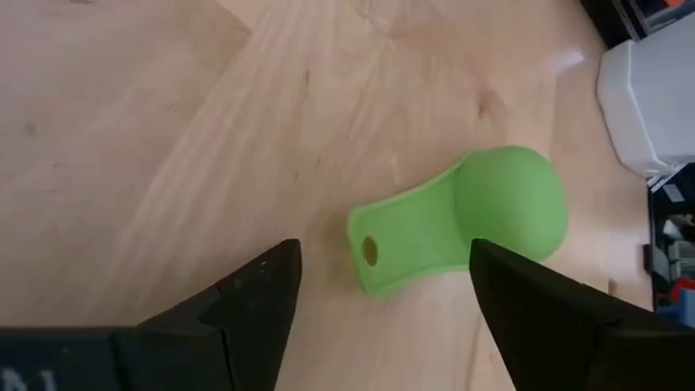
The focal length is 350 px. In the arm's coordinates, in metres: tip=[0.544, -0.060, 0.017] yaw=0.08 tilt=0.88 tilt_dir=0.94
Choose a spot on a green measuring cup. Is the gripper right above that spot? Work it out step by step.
Green measuring cup: pixel (493, 200)
Going straight down, the gripper lands at: (360, 262)
Offset right in the picture ~ 0.052 m
Offset up in the picture ~ 0.026 m
Picture right, in the arm's axes = (cos(yaw), sin(yaw)) = (cos(0.08), sin(0.08)) = (0.997, 0.080)
Picture up, in the arm's axes = (-sin(yaw), cos(yaw)) = (-0.080, 0.997)
Move = offset right * picture right + offset up * picture up = 0.052 * (0.997, 0.080) + 0.026 * (-0.080, 0.997) = (0.050, 0.030) m
Target = tip + move = (0.544, -0.060) + (0.050, 0.030) = (0.594, -0.030) m
Length of the move = sqrt(0.050**2 + 0.030**2) = 0.058 m
Lined up (within 0.02 m)? 0.058 >= 0.02, so no
